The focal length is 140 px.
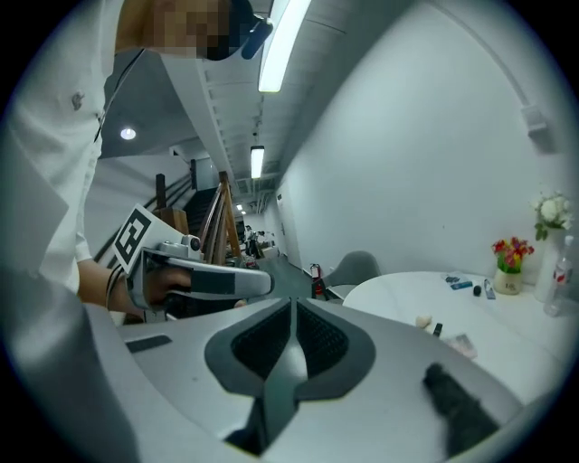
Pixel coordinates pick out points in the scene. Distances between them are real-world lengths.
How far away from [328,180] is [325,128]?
55.0 cm

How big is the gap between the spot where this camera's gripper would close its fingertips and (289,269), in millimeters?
3418

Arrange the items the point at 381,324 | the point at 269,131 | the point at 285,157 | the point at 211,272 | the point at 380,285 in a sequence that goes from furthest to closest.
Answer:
1. the point at 285,157
2. the point at 269,131
3. the point at 380,285
4. the point at 211,272
5. the point at 381,324

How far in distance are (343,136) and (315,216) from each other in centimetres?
106.4

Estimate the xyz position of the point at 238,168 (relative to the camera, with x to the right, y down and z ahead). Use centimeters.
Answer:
(-126.8, -144.0, 288.1)

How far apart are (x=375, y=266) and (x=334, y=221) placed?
691 mm

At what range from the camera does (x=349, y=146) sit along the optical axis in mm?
980

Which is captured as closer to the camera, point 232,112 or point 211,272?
point 211,272

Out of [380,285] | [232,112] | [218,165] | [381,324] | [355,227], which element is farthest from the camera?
[218,165]

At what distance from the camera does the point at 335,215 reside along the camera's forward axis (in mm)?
1408

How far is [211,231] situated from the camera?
129.4 cm

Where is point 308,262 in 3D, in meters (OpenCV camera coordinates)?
(0.273, 0.589, 2.471)

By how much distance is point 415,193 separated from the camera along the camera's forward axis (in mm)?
587

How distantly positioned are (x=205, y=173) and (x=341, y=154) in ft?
14.89

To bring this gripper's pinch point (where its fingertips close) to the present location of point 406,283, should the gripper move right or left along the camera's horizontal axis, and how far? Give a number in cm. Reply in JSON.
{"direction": "right", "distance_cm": 53.7}

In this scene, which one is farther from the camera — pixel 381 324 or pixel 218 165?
pixel 218 165

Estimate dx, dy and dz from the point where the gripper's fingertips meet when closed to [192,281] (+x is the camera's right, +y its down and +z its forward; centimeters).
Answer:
(-8.5, -0.6, -0.2)

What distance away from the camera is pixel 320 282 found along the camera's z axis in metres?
1.05

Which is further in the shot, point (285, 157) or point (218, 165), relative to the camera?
point (285, 157)

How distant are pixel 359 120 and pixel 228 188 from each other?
2439 millimetres

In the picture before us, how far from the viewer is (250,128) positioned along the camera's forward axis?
1.71 meters

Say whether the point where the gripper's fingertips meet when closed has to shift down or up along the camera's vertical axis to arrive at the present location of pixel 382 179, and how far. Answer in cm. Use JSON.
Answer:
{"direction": "up", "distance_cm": 39.3}

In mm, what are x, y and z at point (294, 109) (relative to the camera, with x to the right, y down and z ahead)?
(16, -1632, 1489)

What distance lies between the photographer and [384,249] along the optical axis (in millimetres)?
872

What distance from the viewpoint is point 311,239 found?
2130mm

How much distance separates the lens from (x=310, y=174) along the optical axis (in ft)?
5.72

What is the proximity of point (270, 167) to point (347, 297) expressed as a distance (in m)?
3.28
